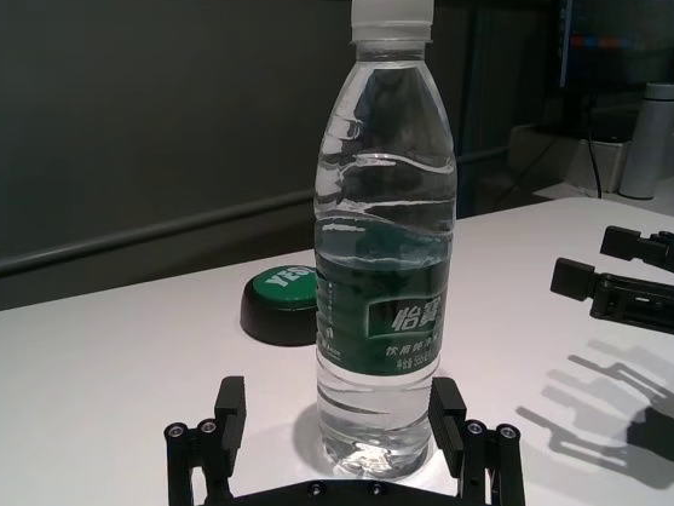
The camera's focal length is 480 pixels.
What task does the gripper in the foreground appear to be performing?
The gripper appears to be positioning itself to grasp a bottle of water.

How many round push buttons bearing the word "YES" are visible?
One

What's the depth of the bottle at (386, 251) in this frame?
0.202 m

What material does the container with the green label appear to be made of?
Clear plastic

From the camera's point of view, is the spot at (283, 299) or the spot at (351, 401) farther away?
the spot at (283, 299)

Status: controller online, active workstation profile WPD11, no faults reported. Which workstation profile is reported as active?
WPD11

